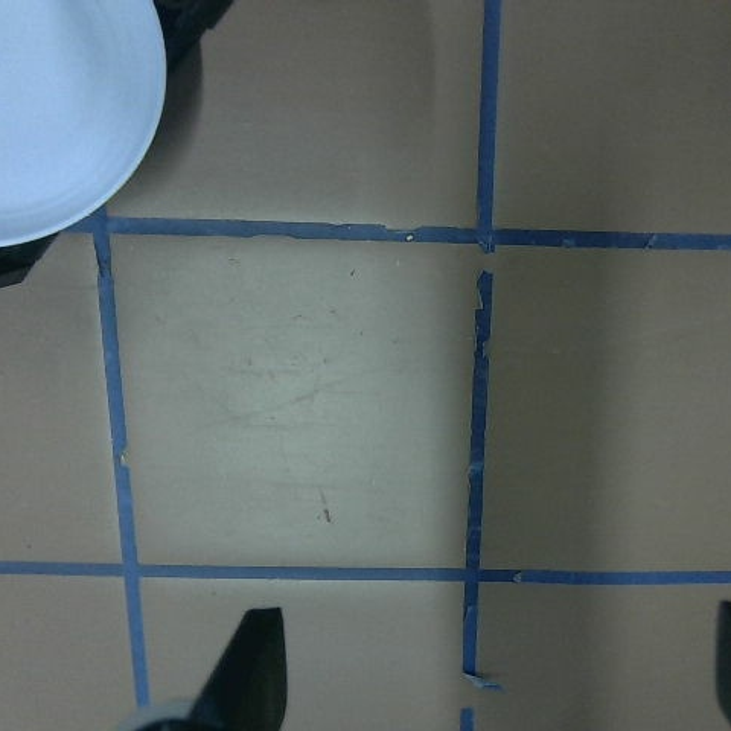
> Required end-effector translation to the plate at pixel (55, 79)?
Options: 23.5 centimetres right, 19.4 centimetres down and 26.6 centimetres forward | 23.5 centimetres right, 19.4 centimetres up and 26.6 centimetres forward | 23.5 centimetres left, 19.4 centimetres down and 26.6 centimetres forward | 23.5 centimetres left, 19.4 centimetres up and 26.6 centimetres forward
23.5 centimetres left, 19.4 centimetres up and 26.6 centimetres forward
